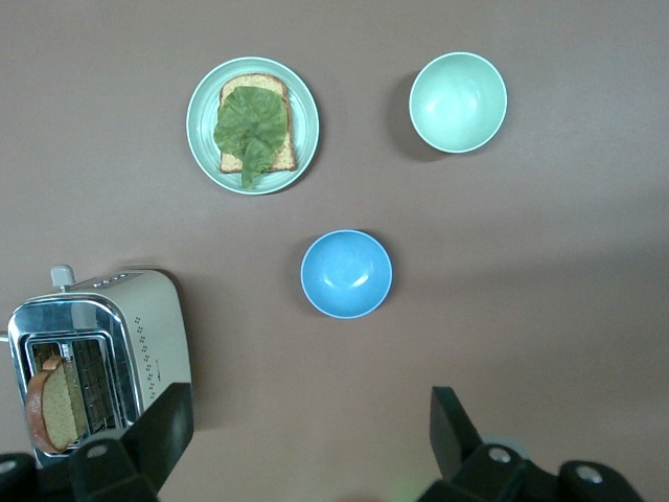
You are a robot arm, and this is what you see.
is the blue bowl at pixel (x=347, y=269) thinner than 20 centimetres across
yes
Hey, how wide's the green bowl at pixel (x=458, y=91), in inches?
about 5.3 inches
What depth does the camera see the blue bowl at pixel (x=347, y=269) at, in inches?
about 25.4 inches
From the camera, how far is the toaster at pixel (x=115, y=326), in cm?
about 49.9 centimetres
